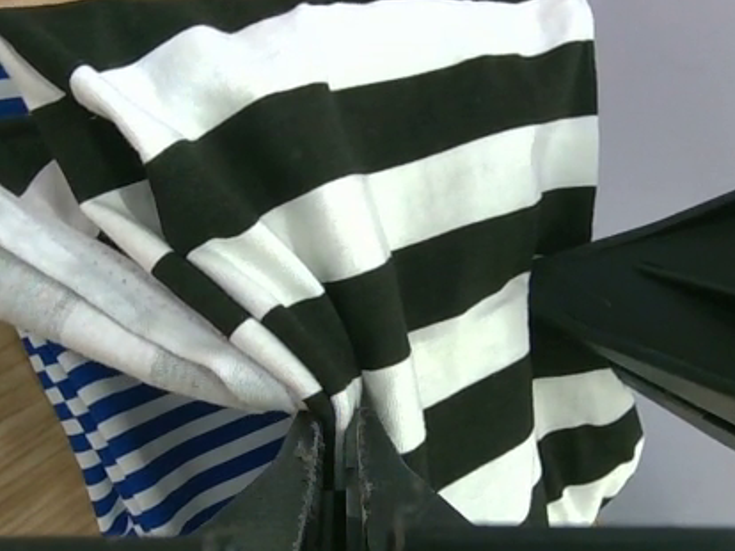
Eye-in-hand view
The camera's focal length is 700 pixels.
From the viewpoint of this photo, the spot at pixel column 15, row 253 is 13.7 centimetres away.
The distance from the camera to the spot at pixel column 492, row 2 comes out to 18.2 centimetres.
The range from the camera to the spot at pixel column 22, row 217 is 13.7 centimetres.
Of the spot at pixel column 125, row 137 and the spot at pixel column 380, row 169, the more distant from the viewpoint is the spot at pixel column 380, row 169.
